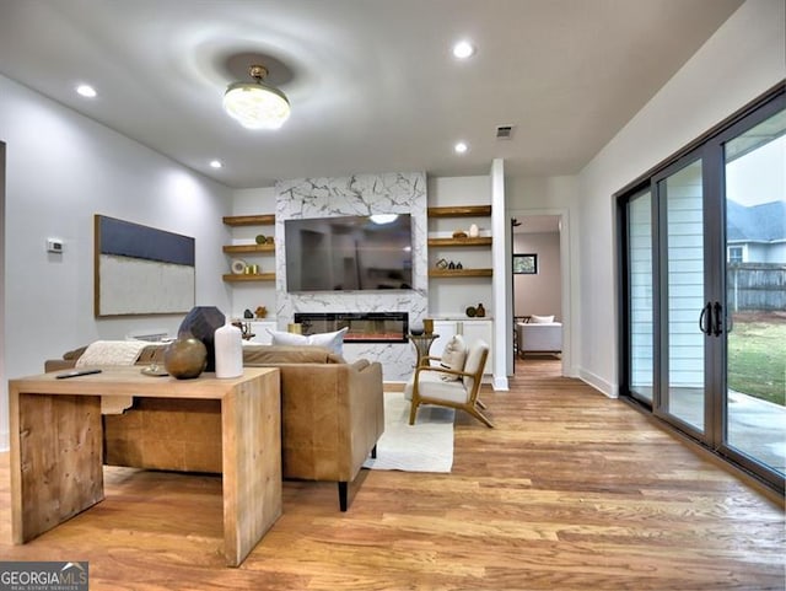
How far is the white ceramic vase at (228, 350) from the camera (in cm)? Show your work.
Endpoints: (228, 322), (229, 378)
True span ≈ 26.5 cm
Span in pixels = sqrt((229 - 228)^2 + (378 - 322)^2) = 56 px
Focal length ≈ 390 px
Depth = focal length * true span / span in pixels = 390 * 26.5 / 56 = 184.6 cm
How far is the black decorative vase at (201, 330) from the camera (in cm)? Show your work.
Endpoints: (206, 305), (206, 371)
True span ≈ 33.5 cm
Span in pixels = 371 - 305 = 66 px
Depth = focal length * true span / span in pixels = 390 * 33.5 / 66 = 198.0 cm
